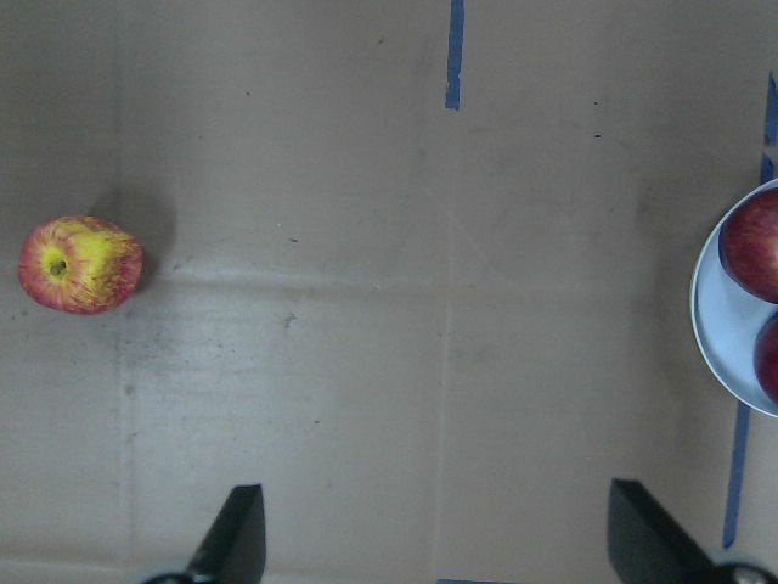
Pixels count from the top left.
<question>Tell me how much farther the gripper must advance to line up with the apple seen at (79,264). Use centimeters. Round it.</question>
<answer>About 21cm along the axis.</answer>
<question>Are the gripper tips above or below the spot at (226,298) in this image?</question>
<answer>In the image, the gripper tips are below the spot at (226,298).</answer>
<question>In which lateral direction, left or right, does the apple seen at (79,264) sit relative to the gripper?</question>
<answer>Left, that's it.</answer>
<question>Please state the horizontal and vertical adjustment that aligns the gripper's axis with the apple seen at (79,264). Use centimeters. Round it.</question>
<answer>You'd move 22cm left and 6cm up.</answer>
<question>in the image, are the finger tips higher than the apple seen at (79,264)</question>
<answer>No.</answer>
